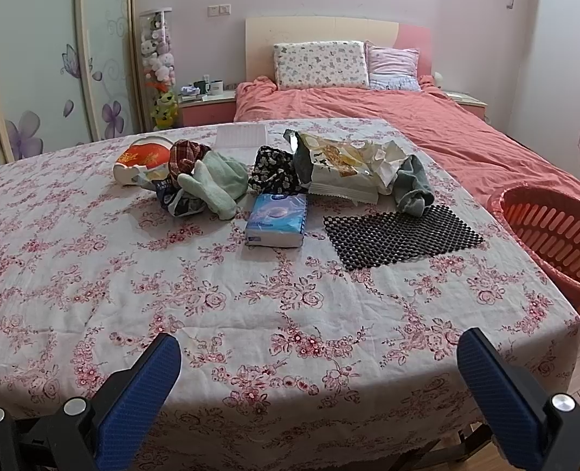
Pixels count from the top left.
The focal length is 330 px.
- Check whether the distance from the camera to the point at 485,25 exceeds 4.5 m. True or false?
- false
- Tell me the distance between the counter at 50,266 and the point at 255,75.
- 2.40 m
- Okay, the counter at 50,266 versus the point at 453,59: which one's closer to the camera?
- the counter at 50,266
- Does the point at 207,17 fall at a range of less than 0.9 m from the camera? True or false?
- false
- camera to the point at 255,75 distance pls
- 2.34 m
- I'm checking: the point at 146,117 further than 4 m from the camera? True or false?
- false
